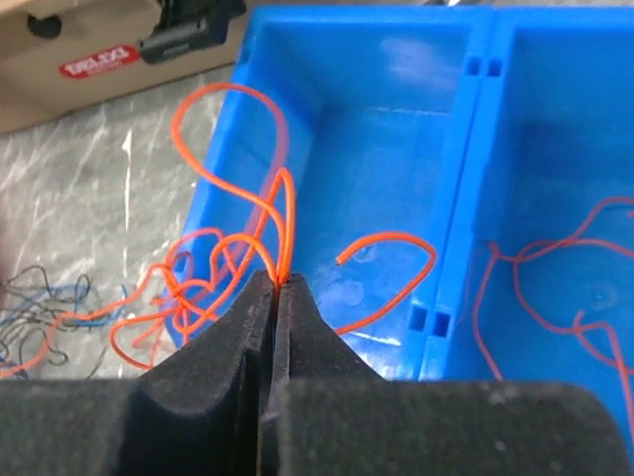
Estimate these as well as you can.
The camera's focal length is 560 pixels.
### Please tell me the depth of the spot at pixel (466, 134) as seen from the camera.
28.2cm

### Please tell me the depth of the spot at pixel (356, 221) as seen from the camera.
41.0cm

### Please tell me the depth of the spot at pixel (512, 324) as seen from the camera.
35.5cm

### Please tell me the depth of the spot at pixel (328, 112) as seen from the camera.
43.9cm

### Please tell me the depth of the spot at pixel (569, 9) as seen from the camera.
28.1cm

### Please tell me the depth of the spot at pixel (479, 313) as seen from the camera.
32.5cm

